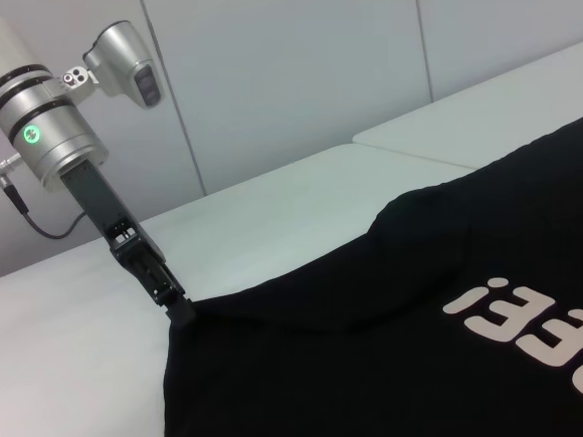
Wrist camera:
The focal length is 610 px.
what is distance of the fabric located at [395, 353] to the camera
Answer in inches. Just the number.
15.5
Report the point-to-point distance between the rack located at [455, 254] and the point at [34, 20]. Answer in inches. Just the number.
rack not visible
